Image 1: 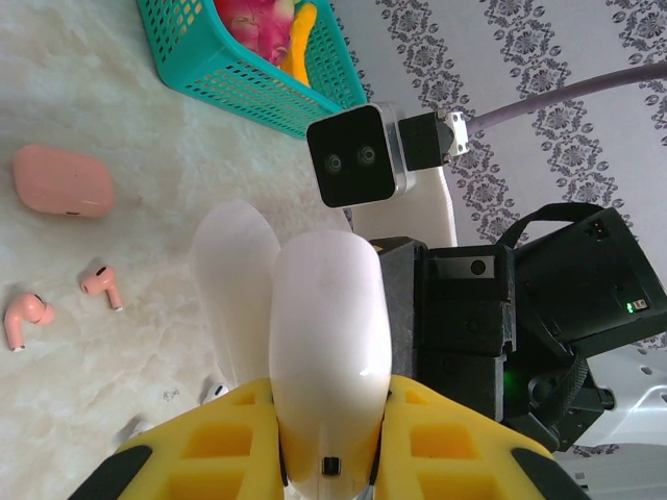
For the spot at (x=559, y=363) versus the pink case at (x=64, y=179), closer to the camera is the spot at (x=559, y=363).
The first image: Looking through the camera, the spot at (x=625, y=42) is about 54cm away.
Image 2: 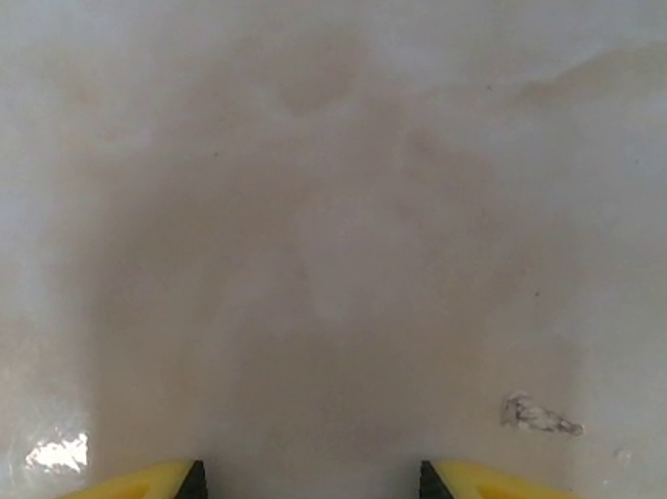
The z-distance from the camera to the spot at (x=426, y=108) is 8cm.
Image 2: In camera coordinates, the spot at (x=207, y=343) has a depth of 9cm.
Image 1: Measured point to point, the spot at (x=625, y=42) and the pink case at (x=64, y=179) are 68cm apart.
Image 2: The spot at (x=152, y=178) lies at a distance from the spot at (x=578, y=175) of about 5cm.
